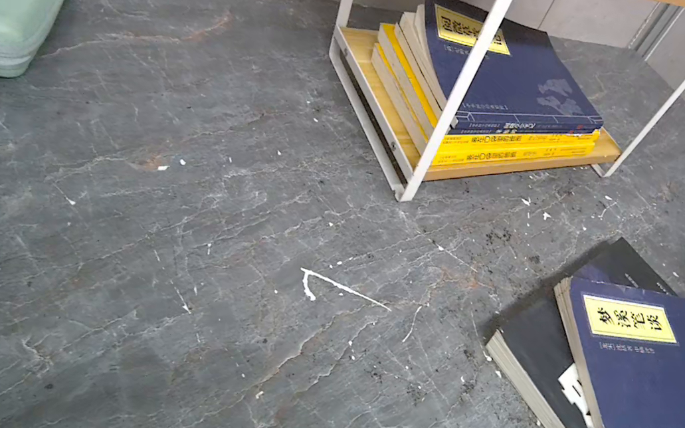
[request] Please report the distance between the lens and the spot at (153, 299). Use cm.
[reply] Around 30.0 cm
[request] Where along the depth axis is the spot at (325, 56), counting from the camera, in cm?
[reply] Around 50.7 cm
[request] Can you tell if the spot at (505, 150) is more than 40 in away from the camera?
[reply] No
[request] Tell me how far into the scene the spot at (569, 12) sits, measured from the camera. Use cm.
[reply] Around 72.1 cm
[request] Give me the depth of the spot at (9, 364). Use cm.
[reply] Around 26.5 cm
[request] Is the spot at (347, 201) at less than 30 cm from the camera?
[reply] No
